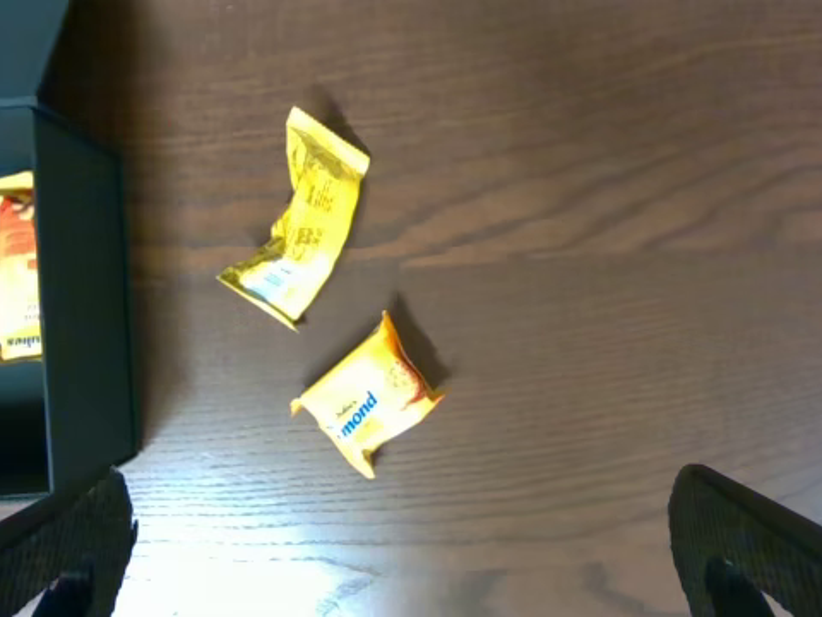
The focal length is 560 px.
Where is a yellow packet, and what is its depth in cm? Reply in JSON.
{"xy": [281, 275], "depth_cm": 29.4}
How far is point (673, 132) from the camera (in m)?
0.33
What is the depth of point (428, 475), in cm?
32.6
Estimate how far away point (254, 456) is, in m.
0.33
